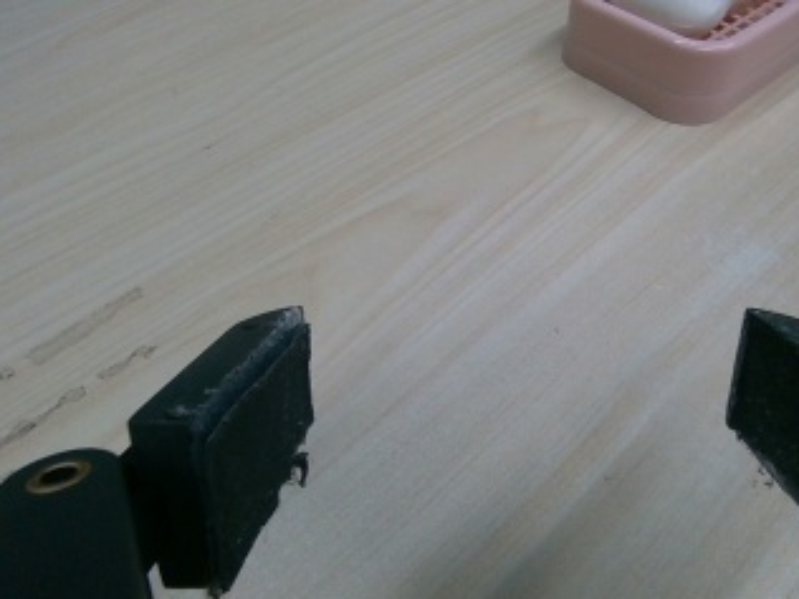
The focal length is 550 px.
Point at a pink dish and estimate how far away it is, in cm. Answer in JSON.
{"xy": [686, 77], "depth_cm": 22.1}
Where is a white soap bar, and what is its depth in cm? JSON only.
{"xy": [691, 24], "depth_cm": 22.0}
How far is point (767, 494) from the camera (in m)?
0.150
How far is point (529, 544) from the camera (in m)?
0.145
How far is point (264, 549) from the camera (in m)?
0.146
